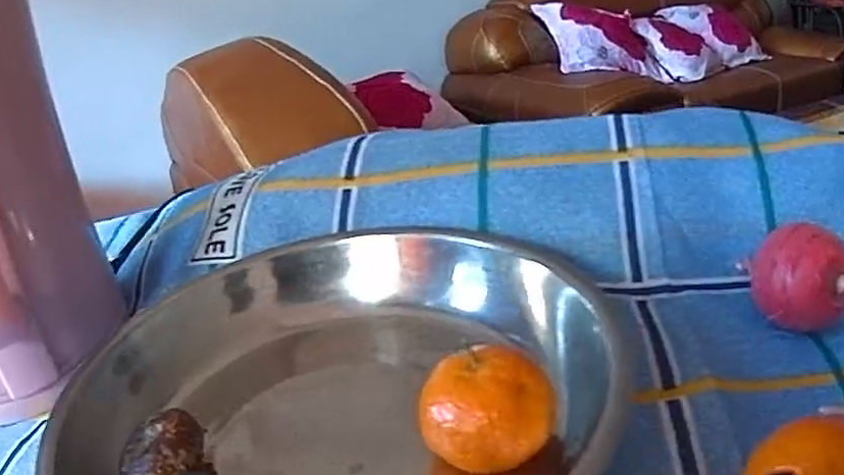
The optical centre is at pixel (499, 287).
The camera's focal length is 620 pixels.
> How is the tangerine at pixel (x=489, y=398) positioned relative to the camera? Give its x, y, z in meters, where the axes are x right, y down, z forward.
(0.001, 0.032, 0.205)
